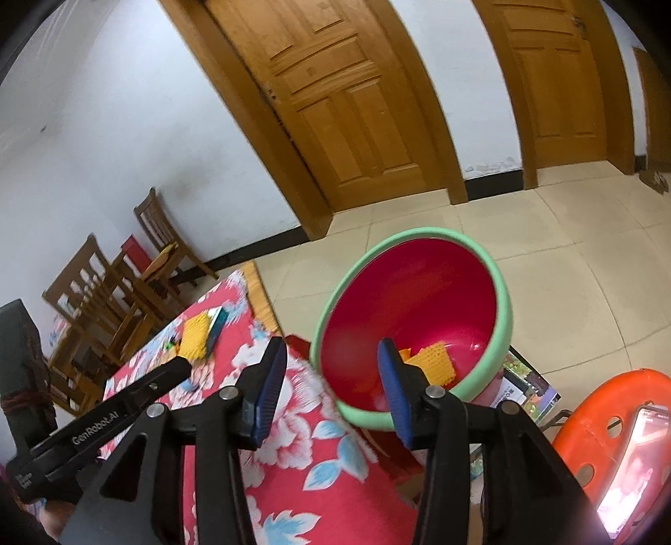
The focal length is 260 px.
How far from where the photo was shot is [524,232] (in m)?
0.89

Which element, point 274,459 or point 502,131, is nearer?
point 274,459

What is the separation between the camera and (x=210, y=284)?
198.0cm

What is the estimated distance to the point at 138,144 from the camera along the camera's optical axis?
4.238 ft

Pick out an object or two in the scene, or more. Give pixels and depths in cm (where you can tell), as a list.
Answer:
- yellow packet [194, 335]: 33.8 cm
- yellow-orange wrapper [434, 362]: 39.8 cm
- lit phone [633, 461]
- white-teal box [216, 325]: 37.1 cm
- red floral tablecloth [318, 473]: 16.5 cm
- orange stool [596, 423]

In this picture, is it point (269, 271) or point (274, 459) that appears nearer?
point (274, 459)

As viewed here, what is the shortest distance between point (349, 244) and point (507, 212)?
869 mm

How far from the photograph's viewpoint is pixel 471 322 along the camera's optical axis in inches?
15.98

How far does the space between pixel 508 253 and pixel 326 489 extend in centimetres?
105.3

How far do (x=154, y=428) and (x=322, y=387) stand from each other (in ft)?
0.66

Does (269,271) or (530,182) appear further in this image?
(269,271)

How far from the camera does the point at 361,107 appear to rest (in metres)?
1.20

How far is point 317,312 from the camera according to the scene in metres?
1.17

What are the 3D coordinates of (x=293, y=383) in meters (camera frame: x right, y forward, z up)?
(-0.040, 0.244, -0.106)

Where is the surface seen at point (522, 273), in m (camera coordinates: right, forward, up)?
(0.716, 0.784, 0.019)

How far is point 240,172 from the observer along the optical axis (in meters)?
1.39

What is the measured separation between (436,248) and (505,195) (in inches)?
46.38

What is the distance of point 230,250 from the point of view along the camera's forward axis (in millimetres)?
1893
